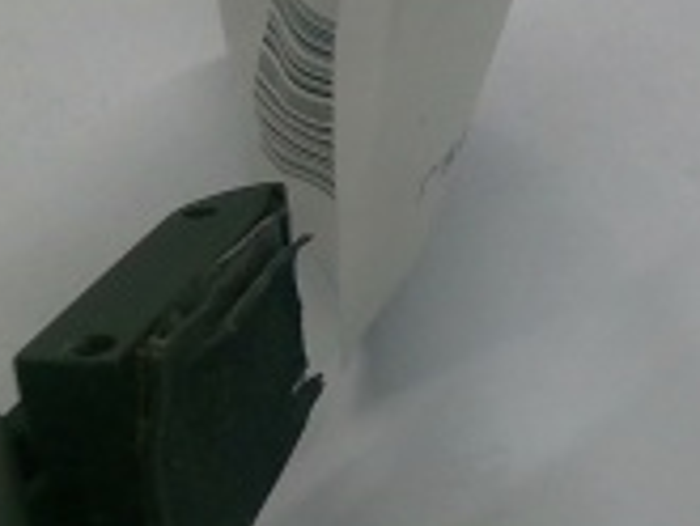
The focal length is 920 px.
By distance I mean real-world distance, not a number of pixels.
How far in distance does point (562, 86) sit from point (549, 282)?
0.159 feet

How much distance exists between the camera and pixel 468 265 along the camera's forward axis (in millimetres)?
151

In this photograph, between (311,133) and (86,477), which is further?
(311,133)

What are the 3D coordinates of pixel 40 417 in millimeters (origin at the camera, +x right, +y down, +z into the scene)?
(-23, 12, 76)

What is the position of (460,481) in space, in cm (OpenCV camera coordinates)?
(1.6, 3.1, 12.8)

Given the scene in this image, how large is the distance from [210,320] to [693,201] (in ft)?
0.352

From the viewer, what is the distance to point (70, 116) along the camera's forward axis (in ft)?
0.561

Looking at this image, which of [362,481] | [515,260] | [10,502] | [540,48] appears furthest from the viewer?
[540,48]

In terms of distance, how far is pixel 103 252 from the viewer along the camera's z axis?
15.3cm

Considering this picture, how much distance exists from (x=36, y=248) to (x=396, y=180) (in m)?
0.059

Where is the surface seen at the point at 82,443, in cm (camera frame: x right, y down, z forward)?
(-1.9, 1.4, 7.6)

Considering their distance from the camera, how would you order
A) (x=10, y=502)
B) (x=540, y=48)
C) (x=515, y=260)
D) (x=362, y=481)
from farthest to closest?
1. (x=540, y=48)
2. (x=515, y=260)
3. (x=362, y=481)
4. (x=10, y=502)

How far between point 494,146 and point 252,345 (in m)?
0.089

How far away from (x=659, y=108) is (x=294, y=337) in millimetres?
106

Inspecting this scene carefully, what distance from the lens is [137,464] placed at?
0.075 meters

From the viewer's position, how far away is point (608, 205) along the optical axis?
15.9 centimetres

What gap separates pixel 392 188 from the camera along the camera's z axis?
131 millimetres

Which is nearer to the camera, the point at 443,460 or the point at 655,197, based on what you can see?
the point at 443,460

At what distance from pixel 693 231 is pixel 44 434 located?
0.116m

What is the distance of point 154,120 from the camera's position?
17.0cm

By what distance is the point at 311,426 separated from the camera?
0.440ft

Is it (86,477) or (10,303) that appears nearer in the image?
(86,477)

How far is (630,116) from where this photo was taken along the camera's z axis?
0.173m
